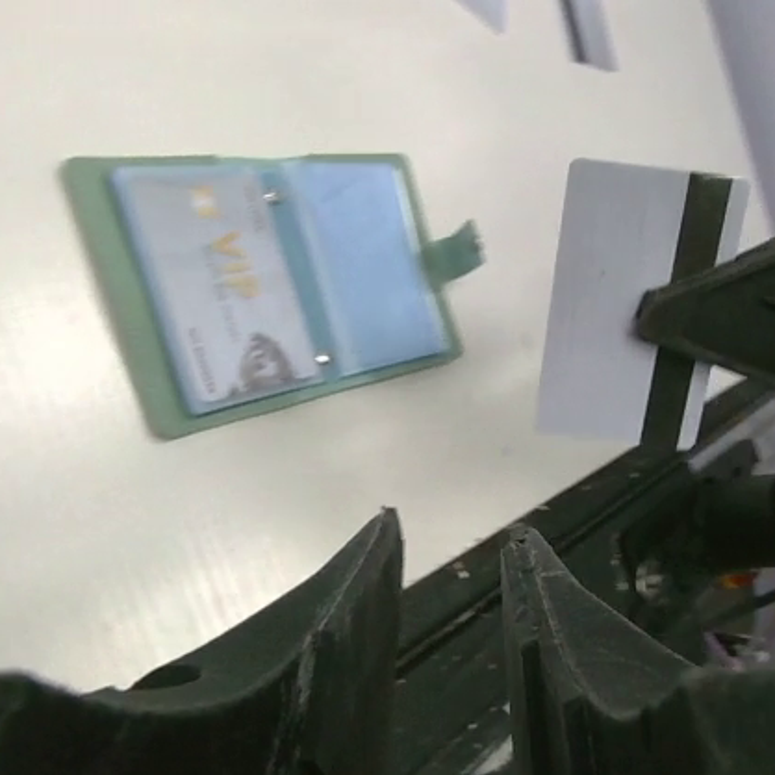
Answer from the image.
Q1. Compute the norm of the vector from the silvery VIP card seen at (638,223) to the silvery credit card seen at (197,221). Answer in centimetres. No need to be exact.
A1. Close to 17 cm.

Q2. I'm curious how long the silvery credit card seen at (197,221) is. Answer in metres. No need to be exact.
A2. I'd say 0.09 m.

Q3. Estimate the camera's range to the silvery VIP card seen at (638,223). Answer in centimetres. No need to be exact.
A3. It's roughly 21 cm from the lens.

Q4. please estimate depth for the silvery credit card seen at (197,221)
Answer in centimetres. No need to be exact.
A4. Looks like 28 cm.

